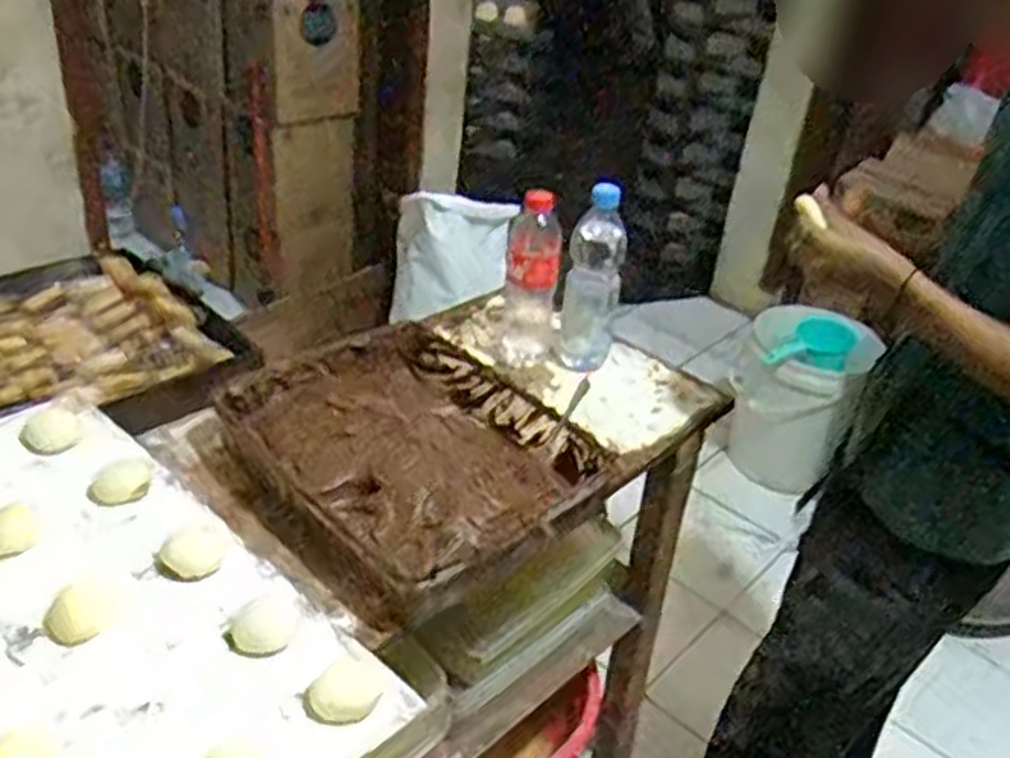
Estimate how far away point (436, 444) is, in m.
0.958
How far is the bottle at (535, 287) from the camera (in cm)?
118.0
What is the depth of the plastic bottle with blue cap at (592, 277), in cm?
114.3
